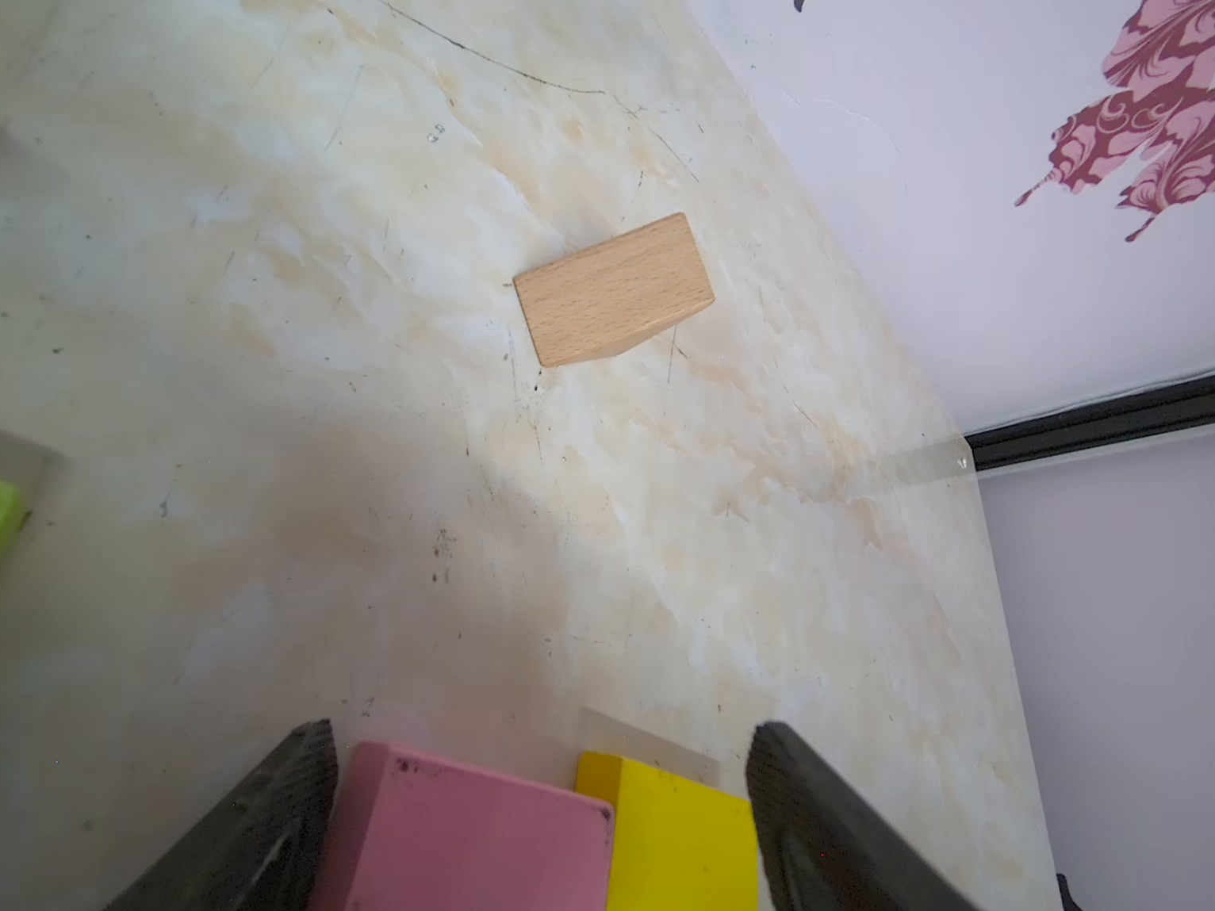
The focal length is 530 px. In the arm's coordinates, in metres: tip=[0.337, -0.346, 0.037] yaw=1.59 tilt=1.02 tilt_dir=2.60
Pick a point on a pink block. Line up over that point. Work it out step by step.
Pink block: at (429, 844)
Where the gripper would land: (447, 739)
Error right in the image ≈ -0.014 m
Error up in the image ≈ -0.013 m
Image right, in the arm's axes = (cos(yaw), sin(yaw)) = (cos(1.59), sin(1.59)) = (-0.019, 1.000)
Image up, in the arm's axes = (-sin(yaw), cos(yaw)) = (-1.000, -0.019)
Move = error right × image right + error up × image up = -0.014 × (-0.019, 1.000) + (-0.013) × (-1.000, -0.019) = (0.013, -0.014) m
Target = tip + move = (0.337, -0.346) + (0.013, -0.014) = (0.350, -0.360) m
Length of the move = √(0.013² + (-0.014)²) = 0.019 m
Already lined up (within 0.02 m)? 0.019 < 0.02, so yes
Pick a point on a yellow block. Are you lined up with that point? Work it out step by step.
Yellow block: at (683, 840)
Where the gripper would land: (447, 739)
Error right in the image ≈ 0.063 m
Error up in the image ≈ -0.026 m
Image right, in the arm's axes = (cos(yaw), sin(yaw)) = (cos(1.59), sin(1.59)) = (-0.019, 1.000)
Image up, in the arm's axes = (-sin(yaw), cos(yaw)) = (-1.000, -0.019)
Move = error right × image right + error up × image up = 0.063 × (-0.019, 1.000) + (-0.026) × (-1.000, -0.019) = (0.025, 0.063) m
Target = tip + move = (0.337, -0.346) + (0.025, 0.063) = (0.362, -0.283) m
Length of the move = √(0.025² + 0.063²) = 0.068 m
Lined up (within 0.02 m)? 0.068 ≥ 0.02, so no
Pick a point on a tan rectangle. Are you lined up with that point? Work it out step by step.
Tan rectangle: at (609, 295)
Where the gripper would land: (447, 739)
Error right in the image ≈ 0.039 m
Error up in the image ≈ 0.113 m
Image right, in the arm's axes = (cos(yaw), sin(yaw)) = (cos(1.59), sin(1.59)) = (-0.019, 1.000)
Image up, in the arm's axes = (-sin(yaw), cos(yaw)) = (-1.000, -0.019)
Move = error right × image right + error up × image up = 0.039 × (-0.019, 1.000) + 0.113 × (-1.000, -0.019) = (-0.114, 0.037) m
Target = tip + move = (0.337, -0.346) + (-0.114, 0.037) = (0.223, -0.309) m
Length of the move = √((-0.114)² + 0.037²) = 0.120 m
Lined up (within 0.02 m)? 0.120 ≥ 0.02, so no
